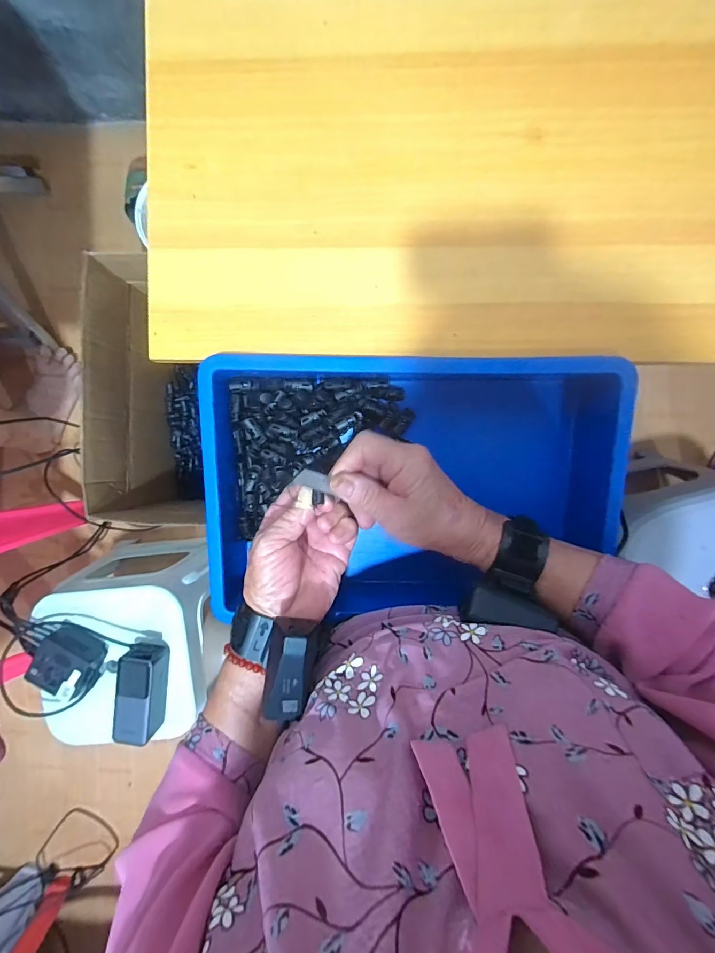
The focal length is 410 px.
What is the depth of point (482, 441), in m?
0.349
